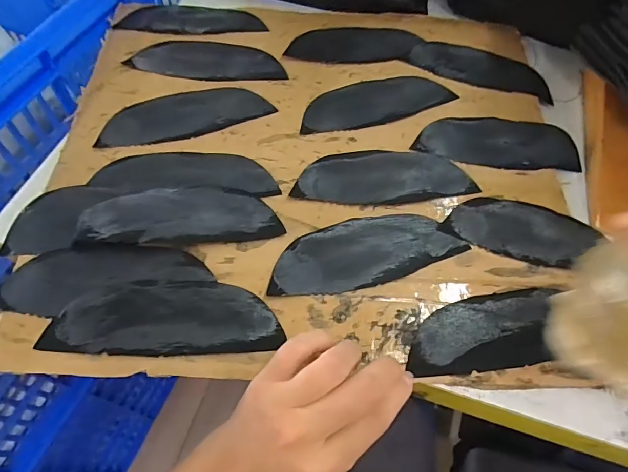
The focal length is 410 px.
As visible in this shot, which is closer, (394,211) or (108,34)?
(394,211)

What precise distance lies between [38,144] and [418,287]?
386mm

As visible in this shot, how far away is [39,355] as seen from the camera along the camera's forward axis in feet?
0.790

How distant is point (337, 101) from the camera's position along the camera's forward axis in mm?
352

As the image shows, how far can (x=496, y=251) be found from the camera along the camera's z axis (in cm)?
29.0

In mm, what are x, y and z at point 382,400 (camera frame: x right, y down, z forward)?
(36, 86, 213)

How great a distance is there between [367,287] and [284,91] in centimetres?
18.9

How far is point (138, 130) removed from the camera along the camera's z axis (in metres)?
0.327

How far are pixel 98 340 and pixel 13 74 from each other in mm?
245

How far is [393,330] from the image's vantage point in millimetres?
260

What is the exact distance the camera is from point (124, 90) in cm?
34.4

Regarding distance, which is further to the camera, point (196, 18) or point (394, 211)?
point (196, 18)

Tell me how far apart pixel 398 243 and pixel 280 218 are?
3.37 inches

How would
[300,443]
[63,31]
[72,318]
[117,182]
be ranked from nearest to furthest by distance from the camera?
[300,443]
[72,318]
[117,182]
[63,31]

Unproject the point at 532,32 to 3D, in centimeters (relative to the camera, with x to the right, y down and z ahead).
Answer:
(21.9, -20.5, 40.8)

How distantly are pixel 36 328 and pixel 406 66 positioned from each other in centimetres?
35.5

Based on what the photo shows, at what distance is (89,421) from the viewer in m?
0.671

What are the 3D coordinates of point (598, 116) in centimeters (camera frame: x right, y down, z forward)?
(24.8, -10.4, 35.4)

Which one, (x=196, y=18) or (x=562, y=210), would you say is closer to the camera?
(x=562, y=210)

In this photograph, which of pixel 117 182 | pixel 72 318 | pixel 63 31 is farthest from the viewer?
pixel 63 31

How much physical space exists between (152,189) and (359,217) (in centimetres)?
15.1

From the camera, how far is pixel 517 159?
1.087 feet

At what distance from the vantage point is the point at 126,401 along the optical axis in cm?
78.2
